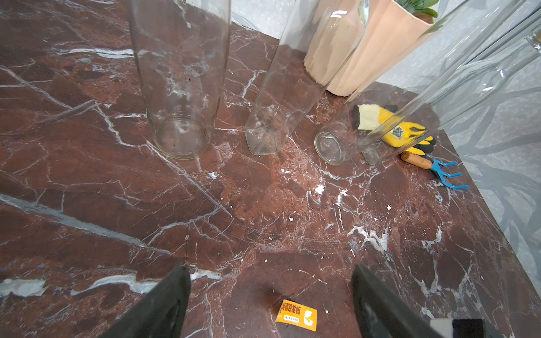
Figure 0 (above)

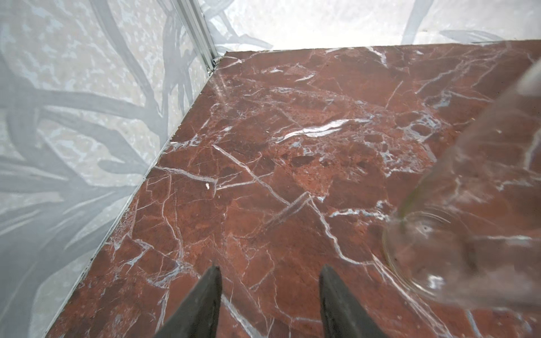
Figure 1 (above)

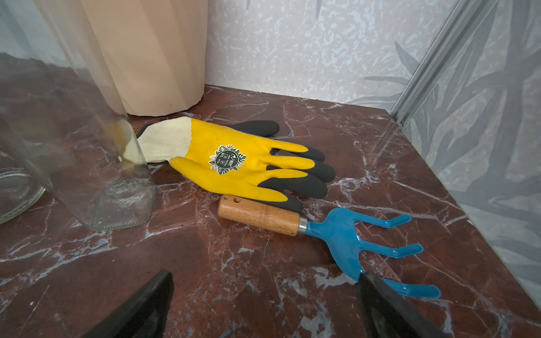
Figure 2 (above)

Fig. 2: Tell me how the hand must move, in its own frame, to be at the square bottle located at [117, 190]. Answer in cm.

12.5 centimetres to the left / 0.2 centimetres up / 7.3 centimetres forward.

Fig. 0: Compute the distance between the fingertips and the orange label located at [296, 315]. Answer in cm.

Approximately 17.1 centimetres.

